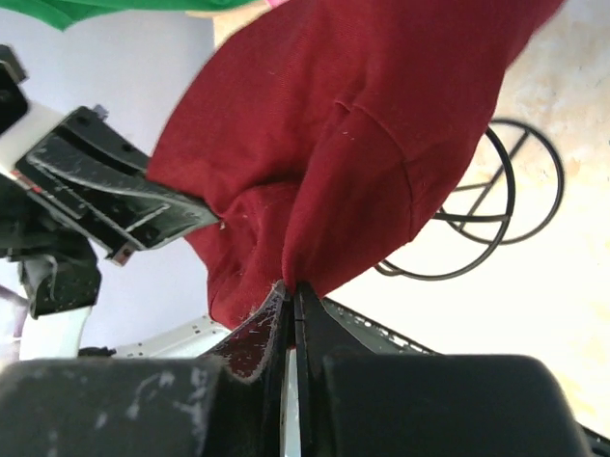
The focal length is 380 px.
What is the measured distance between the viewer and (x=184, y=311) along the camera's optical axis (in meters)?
0.977

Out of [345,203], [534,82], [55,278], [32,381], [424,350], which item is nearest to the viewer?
[32,381]

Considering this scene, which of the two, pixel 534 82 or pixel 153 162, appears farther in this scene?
pixel 534 82

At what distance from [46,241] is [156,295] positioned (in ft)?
2.024

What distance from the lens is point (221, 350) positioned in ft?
0.256

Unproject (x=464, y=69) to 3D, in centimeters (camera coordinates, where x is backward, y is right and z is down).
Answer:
(-15.6, 6.6, -6.6)

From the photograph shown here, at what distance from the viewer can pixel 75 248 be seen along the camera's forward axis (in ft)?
1.130

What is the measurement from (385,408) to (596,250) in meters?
0.445

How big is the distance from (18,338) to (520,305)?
1.829ft

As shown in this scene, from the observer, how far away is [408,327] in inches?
22.34

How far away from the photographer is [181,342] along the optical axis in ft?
3.085

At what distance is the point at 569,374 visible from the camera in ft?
1.366

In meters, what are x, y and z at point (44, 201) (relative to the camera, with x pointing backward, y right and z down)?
(-0.248, -0.173, -0.018)

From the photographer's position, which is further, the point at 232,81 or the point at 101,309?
the point at 101,309

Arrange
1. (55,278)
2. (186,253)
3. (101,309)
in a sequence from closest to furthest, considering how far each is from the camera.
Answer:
(55,278)
(101,309)
(186,253)

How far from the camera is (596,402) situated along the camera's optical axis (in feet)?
1.322

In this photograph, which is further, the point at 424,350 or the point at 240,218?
the point at 424,350

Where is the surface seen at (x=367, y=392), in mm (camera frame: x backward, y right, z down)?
(-32, 5, 14)

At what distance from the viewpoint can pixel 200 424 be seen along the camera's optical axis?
3.0cm

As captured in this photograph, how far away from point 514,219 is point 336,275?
1.171 ft

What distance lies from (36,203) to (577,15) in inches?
19.92

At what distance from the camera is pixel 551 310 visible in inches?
16.38

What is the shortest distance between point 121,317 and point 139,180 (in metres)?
0.724
